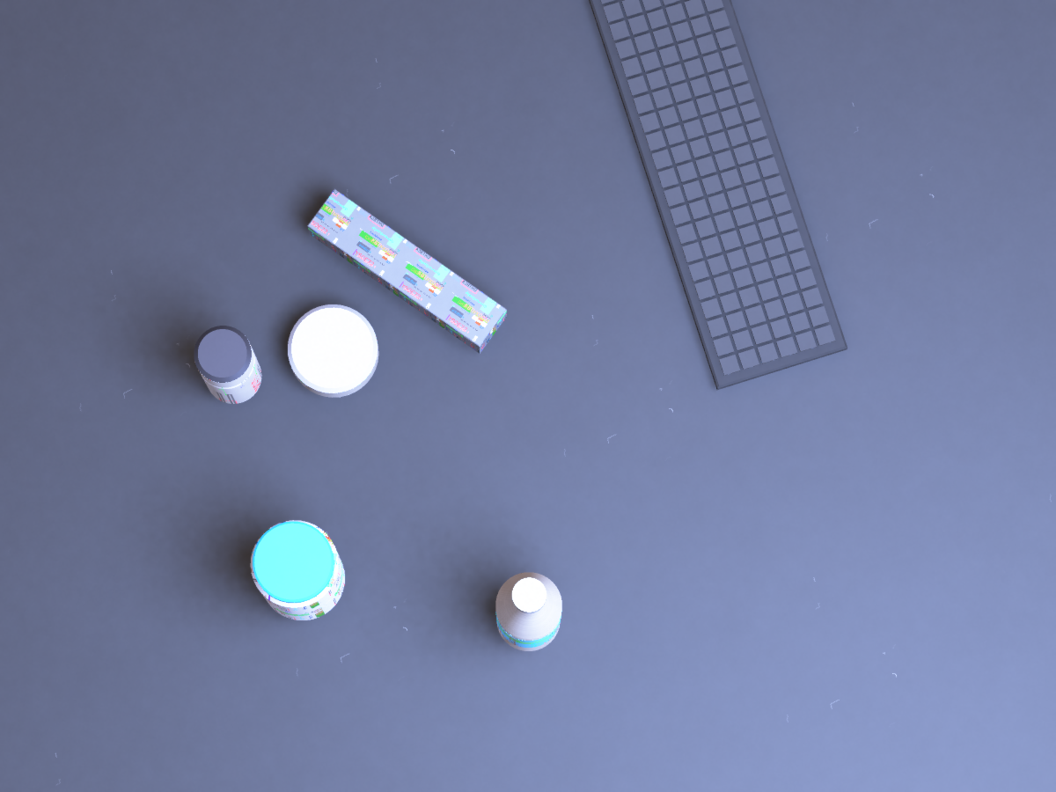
**Question:** depth of the jar at (297,570)
**Answer:** Roughly 312cm from the viewpoint.

**Question:** The bottle at (528,611) — depth?
**Answer:** Depth: 304cm.

**Question:** is the camera less than 200cm away from the keyboard at (720,185)
**Answer:** nope

**Question:** What's the distance to the can at (333,350) from the camera position?
**Answer:** Its depth is about 327cm.

